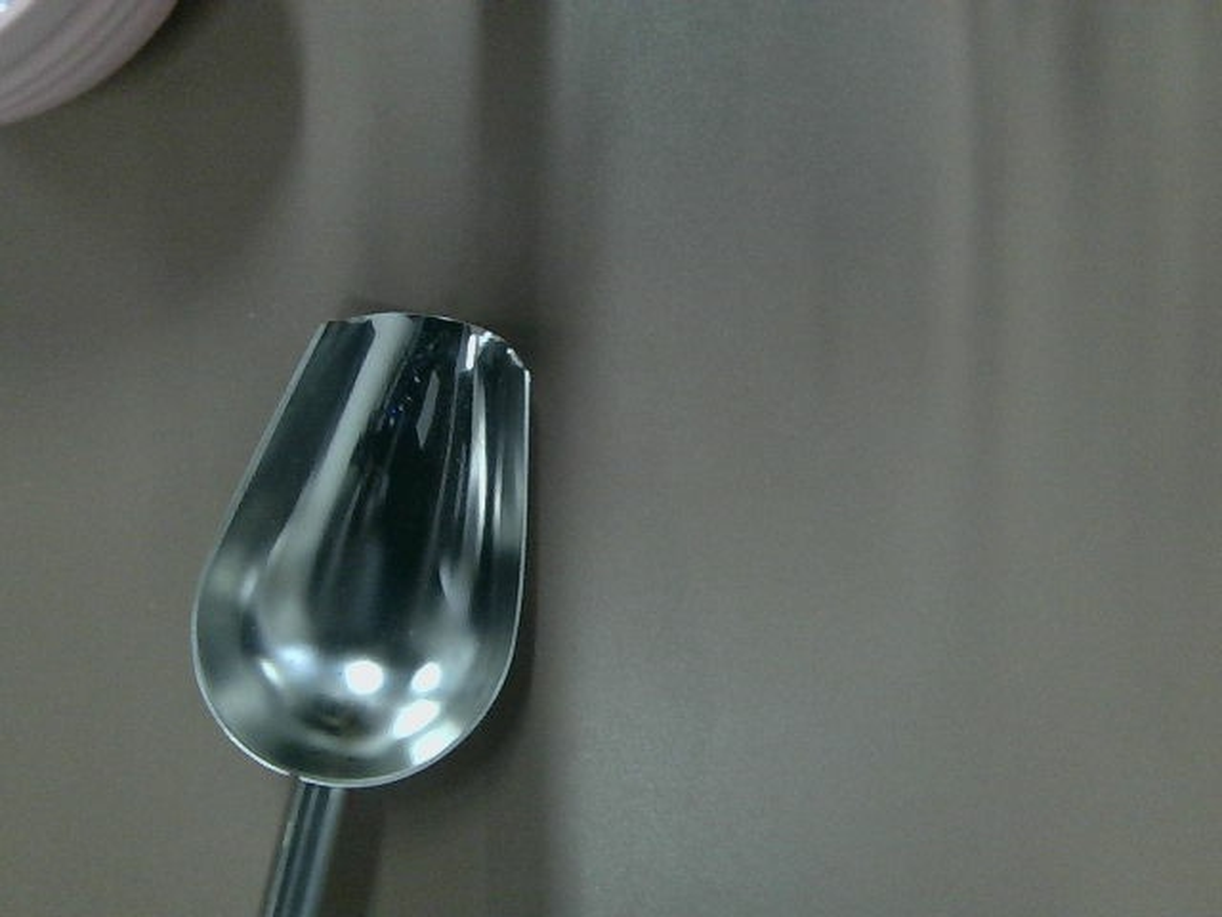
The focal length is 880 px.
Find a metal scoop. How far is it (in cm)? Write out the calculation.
Pixel: (361, 612)
Opposite edges: (200, 591), (516, 644)
Size in the image = √((516 - 200)² + (644 - 591)²) = 320 px
Real size ≈ 9.8 cm
Distance = focal length × real size / size in the image = 880 × 9.8 / 320 = 26.9 cm
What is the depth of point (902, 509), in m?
0.299
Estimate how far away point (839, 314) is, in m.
0.296
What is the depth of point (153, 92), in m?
0.301
